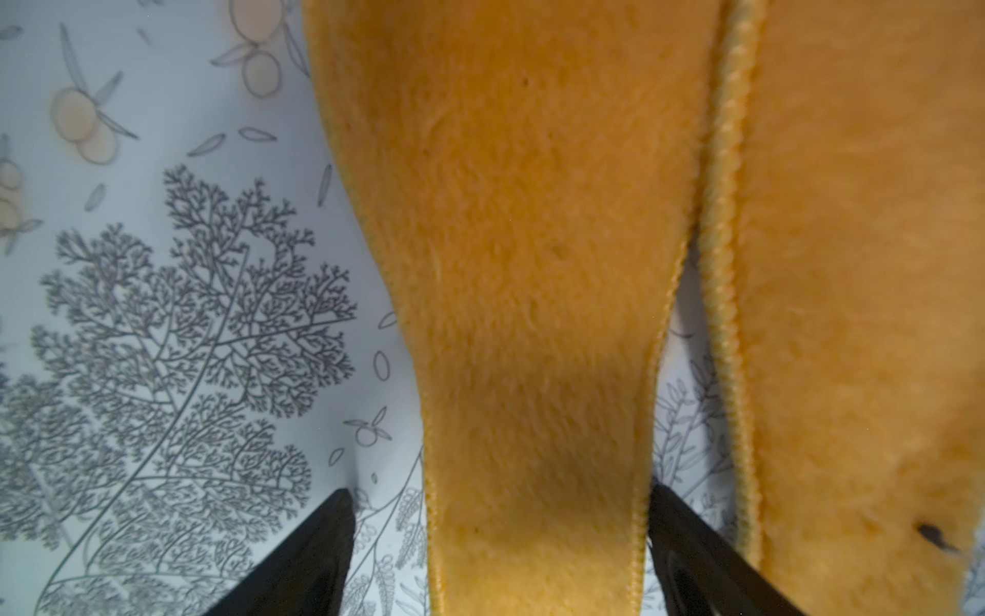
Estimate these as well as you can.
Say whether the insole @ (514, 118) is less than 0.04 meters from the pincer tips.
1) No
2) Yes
1) No

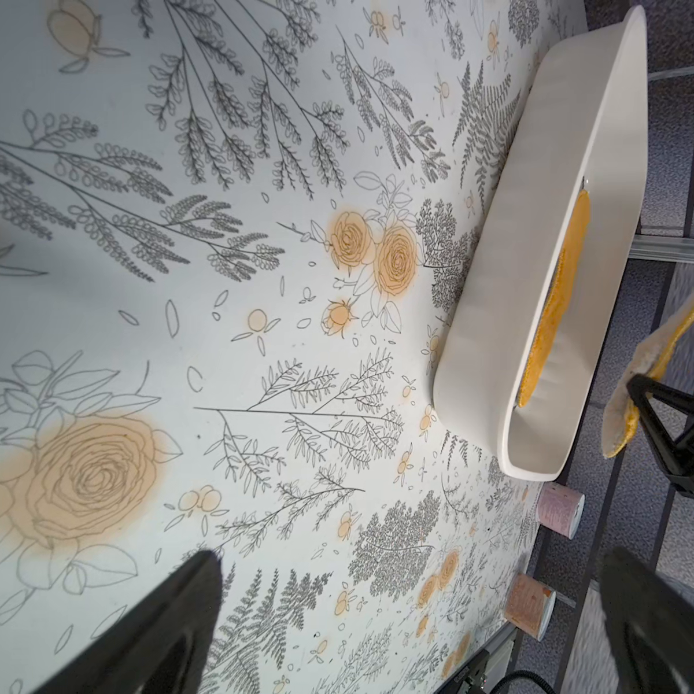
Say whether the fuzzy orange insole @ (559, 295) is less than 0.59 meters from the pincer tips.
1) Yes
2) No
1) Yes

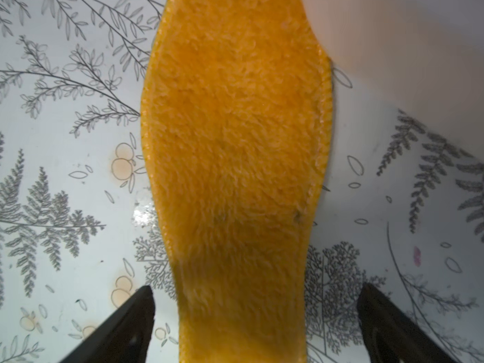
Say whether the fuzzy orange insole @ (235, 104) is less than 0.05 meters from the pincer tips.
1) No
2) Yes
1) No

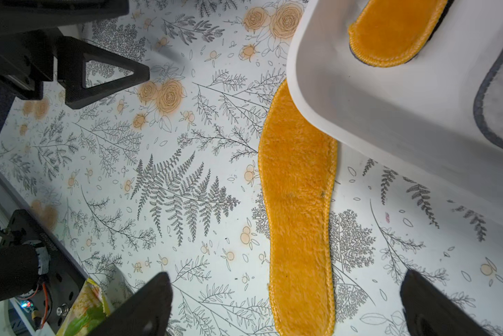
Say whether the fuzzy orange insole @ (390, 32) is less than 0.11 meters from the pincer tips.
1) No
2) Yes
1) No

